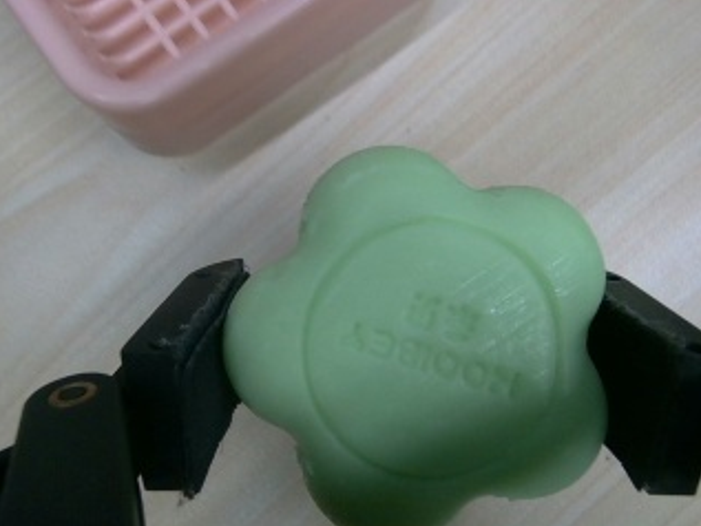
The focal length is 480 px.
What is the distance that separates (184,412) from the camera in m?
0.07

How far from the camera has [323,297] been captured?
0.07 meters

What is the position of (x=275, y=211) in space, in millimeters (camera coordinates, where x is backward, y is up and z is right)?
(-148, 16, -23)

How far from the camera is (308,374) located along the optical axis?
0.07 metres

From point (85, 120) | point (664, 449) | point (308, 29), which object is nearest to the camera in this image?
point (664, 449)

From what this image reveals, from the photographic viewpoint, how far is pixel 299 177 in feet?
0.49

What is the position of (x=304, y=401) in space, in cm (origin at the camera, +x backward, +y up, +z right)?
(-7.3, -2.1, -0.7)

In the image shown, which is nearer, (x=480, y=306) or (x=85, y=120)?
(x=480, y=306)

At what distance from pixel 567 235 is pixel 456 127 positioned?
0.282ft

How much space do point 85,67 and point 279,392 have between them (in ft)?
0.32

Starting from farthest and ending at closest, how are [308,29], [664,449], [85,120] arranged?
[85,120] > [308,29] > [664,449]

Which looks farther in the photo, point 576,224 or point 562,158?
point 562,158

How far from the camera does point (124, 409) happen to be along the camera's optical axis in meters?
0.07

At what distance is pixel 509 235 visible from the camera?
2.81 inches

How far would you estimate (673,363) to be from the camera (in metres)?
0.07

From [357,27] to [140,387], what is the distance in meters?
0.12

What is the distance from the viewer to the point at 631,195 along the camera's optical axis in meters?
0.15

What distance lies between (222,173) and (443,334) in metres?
0.10

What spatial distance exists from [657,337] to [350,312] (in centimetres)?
4.6

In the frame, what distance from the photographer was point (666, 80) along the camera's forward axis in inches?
6.00

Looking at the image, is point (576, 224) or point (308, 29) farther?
point (308, 29)

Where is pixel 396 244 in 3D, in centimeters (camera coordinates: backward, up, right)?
(-7.1, 0.3, 0.7)

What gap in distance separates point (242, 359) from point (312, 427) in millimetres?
15
